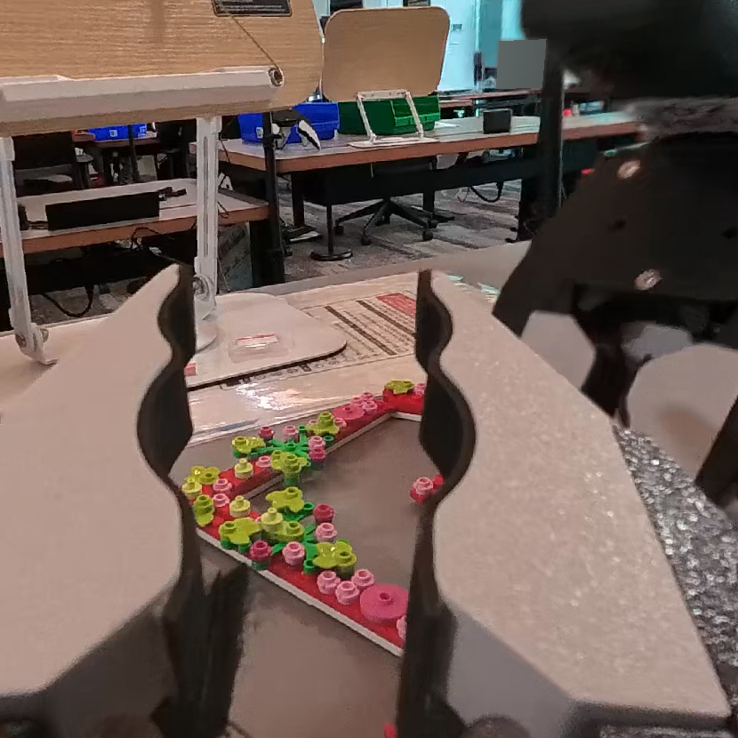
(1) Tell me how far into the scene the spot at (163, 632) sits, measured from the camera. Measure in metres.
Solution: The spot at (163, 632) sits about 0.069 m away.
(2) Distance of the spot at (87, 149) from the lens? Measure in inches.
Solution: Roughly 139.9 in.
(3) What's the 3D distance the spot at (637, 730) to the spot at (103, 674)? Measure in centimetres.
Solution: Close to 4.7 cm.
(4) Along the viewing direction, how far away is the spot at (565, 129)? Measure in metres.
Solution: It's about 2.091 m away.
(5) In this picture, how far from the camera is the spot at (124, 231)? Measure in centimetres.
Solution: 153.2 cm from the camera.
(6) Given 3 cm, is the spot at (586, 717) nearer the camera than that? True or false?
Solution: False.
